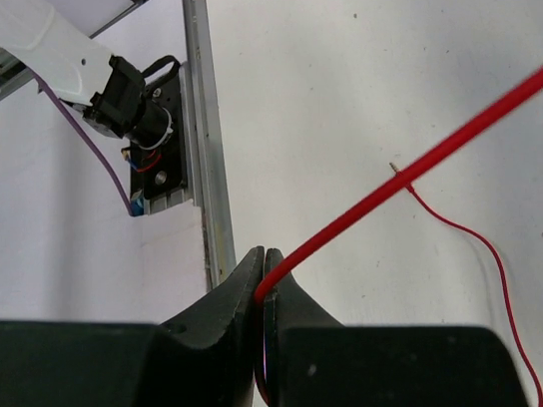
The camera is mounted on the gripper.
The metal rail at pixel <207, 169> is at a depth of 0.519 m.
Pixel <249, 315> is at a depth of 0.094 m.
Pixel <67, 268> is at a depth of 0.594 m.
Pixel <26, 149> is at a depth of 0.764 m.
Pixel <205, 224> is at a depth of 0.489 m.
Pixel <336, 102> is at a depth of 0.451 m.
